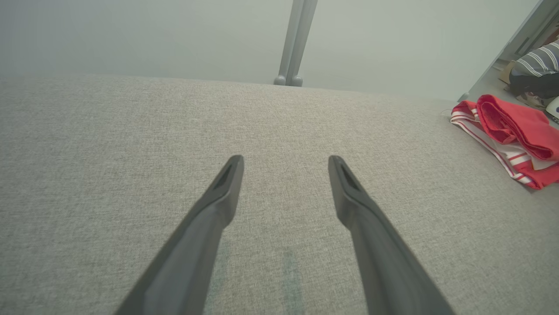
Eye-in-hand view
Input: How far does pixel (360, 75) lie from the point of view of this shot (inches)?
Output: I'd estimate 30 inches.
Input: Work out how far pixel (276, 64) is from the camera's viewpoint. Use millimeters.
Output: 648 millimeters.
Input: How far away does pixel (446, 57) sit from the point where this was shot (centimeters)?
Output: About 80 centimeters from the camera.
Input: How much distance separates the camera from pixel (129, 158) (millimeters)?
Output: Maybe 176 millimeters.
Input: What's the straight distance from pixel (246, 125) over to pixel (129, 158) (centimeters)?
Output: Estimated: 11 centimeters.
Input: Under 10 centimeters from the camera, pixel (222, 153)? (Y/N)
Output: N
